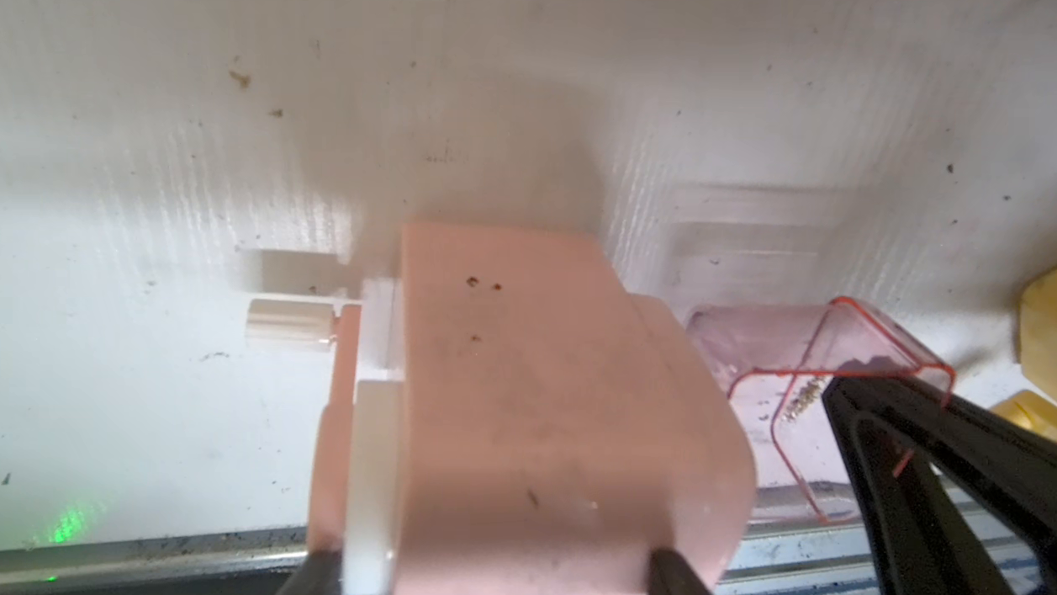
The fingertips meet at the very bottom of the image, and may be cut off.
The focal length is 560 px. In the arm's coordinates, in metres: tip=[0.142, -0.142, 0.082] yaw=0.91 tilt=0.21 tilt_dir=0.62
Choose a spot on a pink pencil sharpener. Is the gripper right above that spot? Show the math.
Pink pencil sharpener: at (529, 422)
Where the gripper would land: (494, 581)
Error right in the image ≈ 0.008 m
Error up in the image ≈ 0.024 m
Image right, in the arm's axes = (cos(yaw), sin(yaw)) = (cos(0.91), sin(0.91)) = (0.614, 0.790)
Image up, in the arm's axes = (-sin(yaw), cos(yaw)) = (-0.790, 0.614)
Move = error right × image right + error up × image up = 0.008 × (0.614, 0.790) + 0.024 × (-0.790, 0.614) = (-0.014, 0.021) m
New position = tip + move = (0.142, -0.142) + (-0.014, 0.021) = (0.128, -0.121) m
Distance to move = √((-0.014)² + 0.021²) = 0.025 m
Lined up (within 0.02 m)? 0.025 ≥ 0.02, so no
